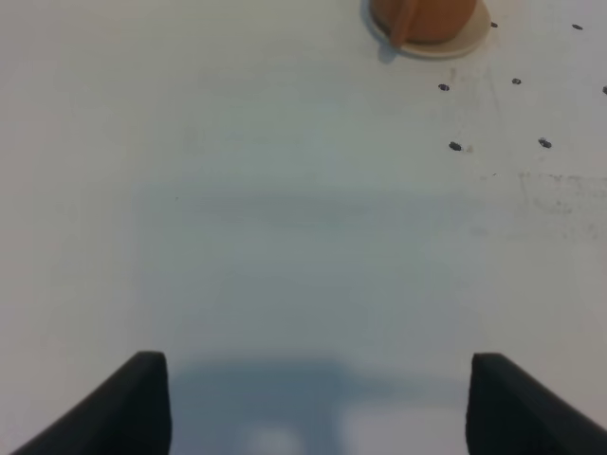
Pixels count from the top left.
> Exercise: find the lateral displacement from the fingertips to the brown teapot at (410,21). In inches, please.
It comes to 3.1 in right.
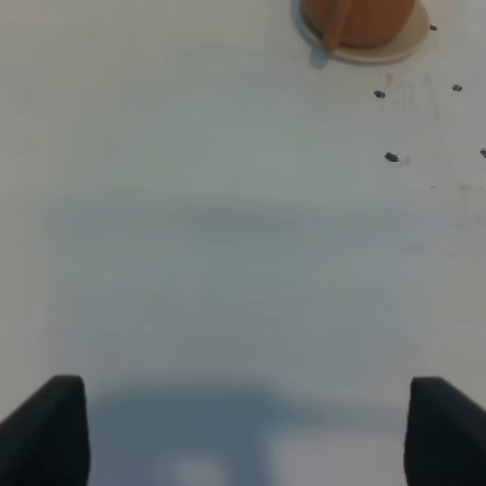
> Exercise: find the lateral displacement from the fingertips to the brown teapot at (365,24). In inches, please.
It comes to 3.7 in right.
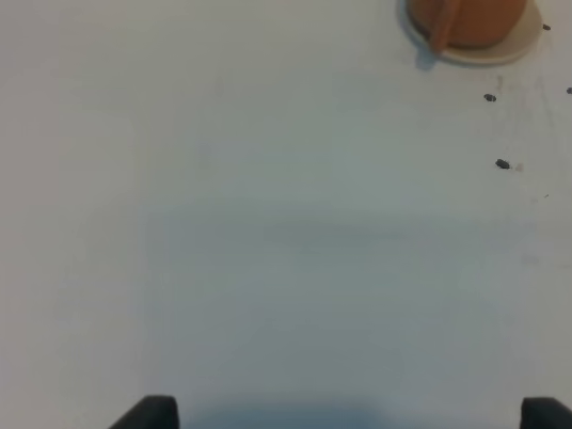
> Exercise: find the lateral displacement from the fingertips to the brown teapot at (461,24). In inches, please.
It comes to 3.4 in right.
